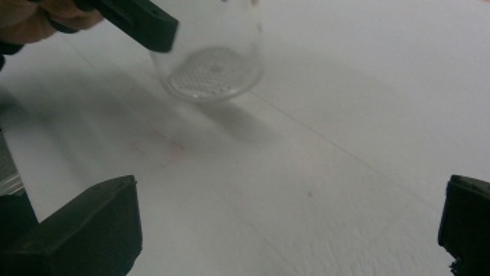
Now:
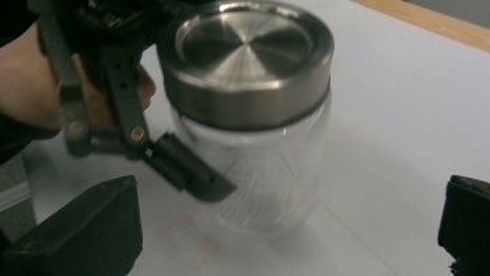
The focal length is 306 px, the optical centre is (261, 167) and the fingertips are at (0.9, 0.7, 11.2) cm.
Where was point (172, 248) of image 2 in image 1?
[142, 154]
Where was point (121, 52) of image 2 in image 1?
out of view
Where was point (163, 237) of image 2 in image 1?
[133, 147]
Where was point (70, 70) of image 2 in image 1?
out of view
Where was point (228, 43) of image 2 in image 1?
out of view
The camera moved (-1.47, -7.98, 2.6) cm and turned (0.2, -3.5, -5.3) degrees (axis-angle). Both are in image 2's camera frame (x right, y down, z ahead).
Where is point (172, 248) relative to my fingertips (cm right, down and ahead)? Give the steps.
Match in image 1: (142, 154)
Lens distortion: small
With the camera's turn undone = (142, 154) rotated by (-0.2, 3.5, 5.3) degrees = (165, 145)
Disparity in y = 145 - 248 = -103 px
Pixels from centre = 145 - 167 = -22 px
Depth = (focal length · move down - pixels from centre · move ahead) / disparity = (306 · (-7.98) - (-22) · 2.6) / (-103) = (-2441.88 - (-57.2)) / (-103) = -2384.68 / (-103) = 23.2 cm
Right of the camera = (x - centre x) · depth / focal length = (172 - 261) · 23.2 / 306 = -6.7 cm
Down from the camera = (y - centre y) · depth / focal length = (248 - 167) · 23.2 / 306 = 6.1 cm
Offset = (right, down, depth) - fingertips = (-6.7, 6.1, 23.2) - (0.9, 0.7, 11.2) = (-7.6, 5.4, 12.0) cm
Would closing now pinch that exact spot? no
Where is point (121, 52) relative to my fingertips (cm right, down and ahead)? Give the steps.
Match in image 1: out of view, so can't triangulate
Estimated depth ≈ 13.9 cm
Right of the camera = (x - centre x) · depth / focal length = (121 - 261) · 13.9 / 306 = -6.4 cm
Down from the camera = (y - centre y) · depth / focal length = (52 - 167) · 13.9 / 306 = -5.2 cm
Offset = (right, down, depth) - fingertips = (-6.4, -5.2, 13.9) - (0.9, 0.7, 11.2) = (-7.3, -5.9, 2.7) cm
Would closing now pinch that exact spot? no
